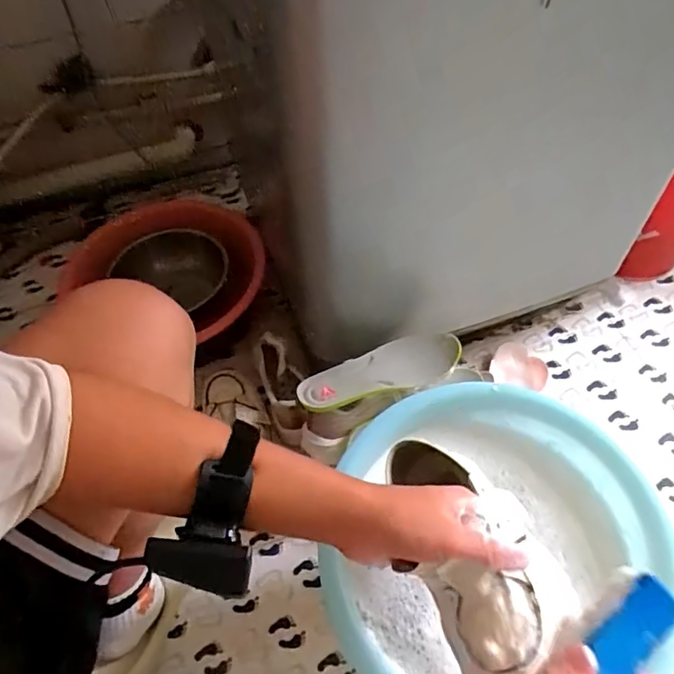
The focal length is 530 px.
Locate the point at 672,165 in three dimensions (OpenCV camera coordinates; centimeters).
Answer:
(44.7, -22.9, 70.1)

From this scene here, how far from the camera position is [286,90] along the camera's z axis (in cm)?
55.2

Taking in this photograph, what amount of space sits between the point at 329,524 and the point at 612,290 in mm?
874

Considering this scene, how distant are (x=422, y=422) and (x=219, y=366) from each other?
0.454m

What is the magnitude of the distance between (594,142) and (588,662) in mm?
581

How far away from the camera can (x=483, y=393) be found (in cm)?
60.8

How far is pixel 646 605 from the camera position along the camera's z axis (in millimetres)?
345

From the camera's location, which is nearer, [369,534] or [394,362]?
[369,534]

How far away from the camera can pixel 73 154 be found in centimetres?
99.6

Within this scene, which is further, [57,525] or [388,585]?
[388,585]

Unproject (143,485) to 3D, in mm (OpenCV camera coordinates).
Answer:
(-127, 98, 347)

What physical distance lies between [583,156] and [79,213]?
95.4 cm

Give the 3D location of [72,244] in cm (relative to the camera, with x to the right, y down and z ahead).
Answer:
(-53.9, -18.8, 106.4)

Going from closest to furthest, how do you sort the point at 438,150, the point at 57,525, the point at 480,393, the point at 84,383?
the point at 84,383 < the point at 57,525 < the point at 480,393 < the point at 438,150

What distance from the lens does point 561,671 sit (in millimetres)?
315

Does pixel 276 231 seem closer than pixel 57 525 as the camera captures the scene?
No

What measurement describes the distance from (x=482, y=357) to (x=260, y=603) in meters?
0.541

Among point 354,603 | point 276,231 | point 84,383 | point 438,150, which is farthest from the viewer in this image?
point 276,231

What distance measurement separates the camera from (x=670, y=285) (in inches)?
40.56

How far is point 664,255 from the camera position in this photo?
101.2 centimetres

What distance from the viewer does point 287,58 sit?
1.579ft

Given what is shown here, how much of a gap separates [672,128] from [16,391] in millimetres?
755

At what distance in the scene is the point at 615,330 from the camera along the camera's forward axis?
0.985 m
